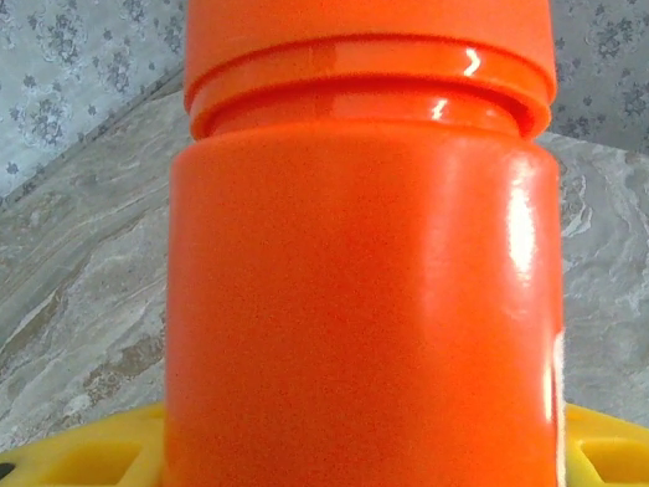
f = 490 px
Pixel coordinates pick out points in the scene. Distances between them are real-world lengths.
Input: Now find how far the point at column 98, row 290 is from the point at column 264, row 200.
Output: Somewhere around 412 mm.
Input: Now find how far the point at column 3, row 118 is from the point at column 160, row 14.
Output: Somewhere around 257 mm.
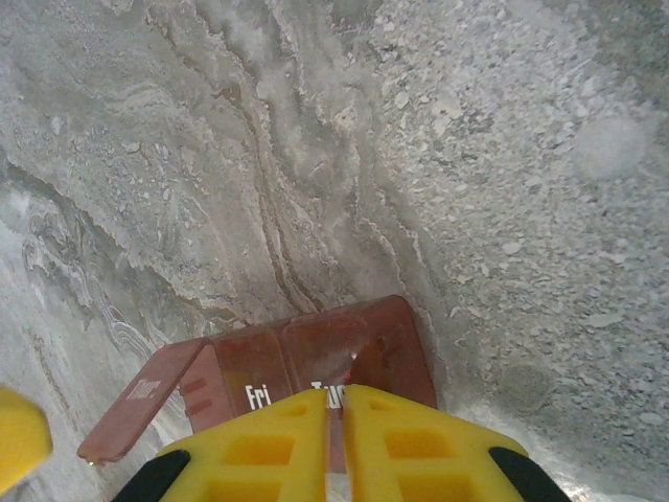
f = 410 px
Input: Now find how far the point at column 220, row 124 is from the point at column 413, row 93.
Output: Somewhere around 75 mm.
Input: Now find how far the point at column 391, row 142 is from the point at column 3, row 343.
Output: Somewhere around 375 mm.
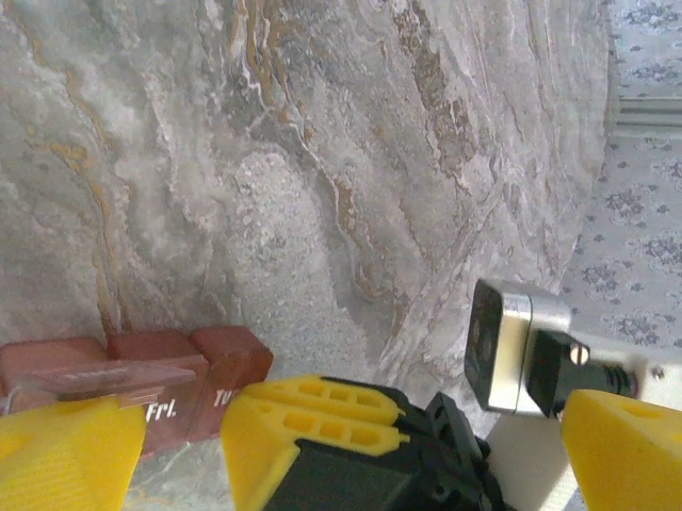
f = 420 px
Input: Now find how far the point at column 79, row 188 is from the point at column 242, row 341.
Output: Somewhere around 77 mm.
Input: Now find how far the point at column 513, row 15 is from the point at column 363, row 205.
Output: Somewhere around 191 mm.
